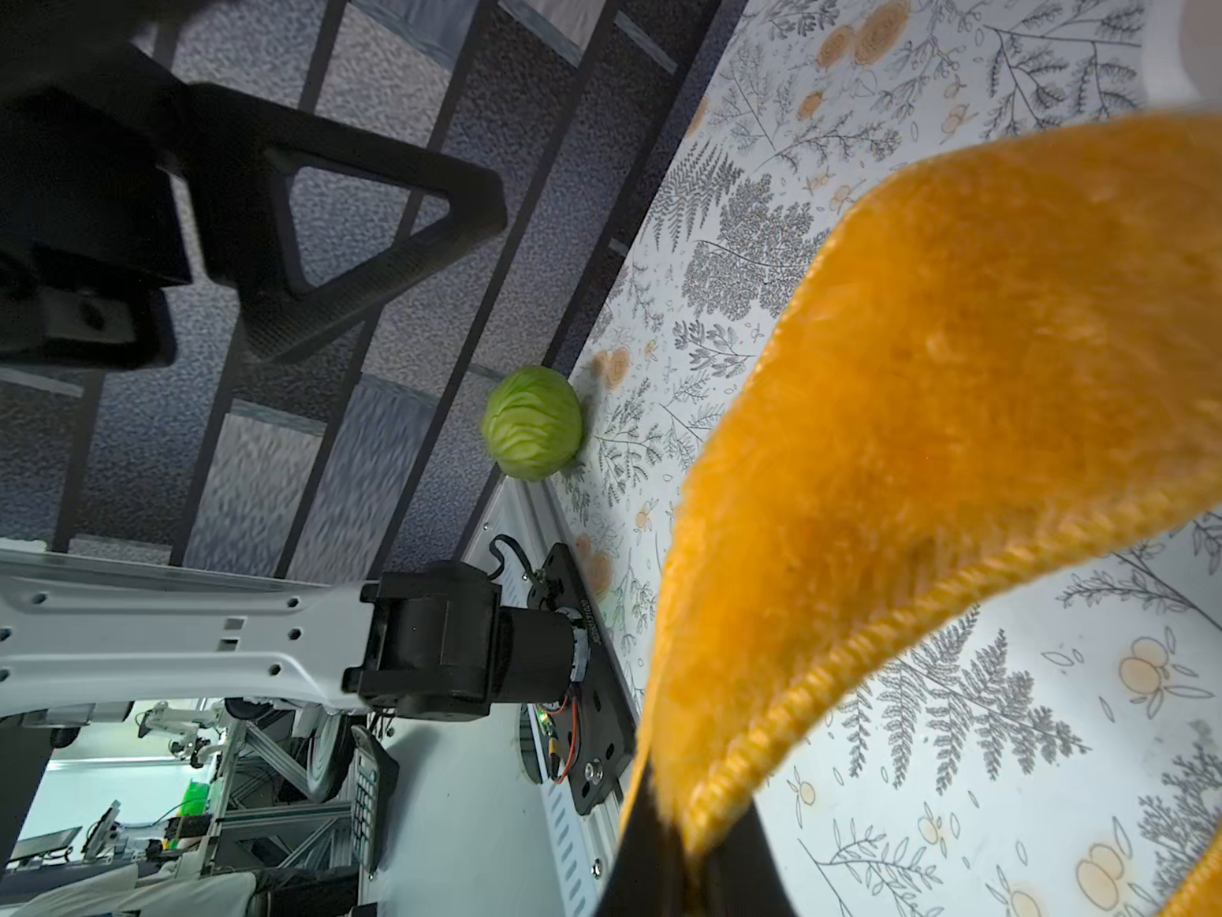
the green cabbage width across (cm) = 9
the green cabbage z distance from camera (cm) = 46
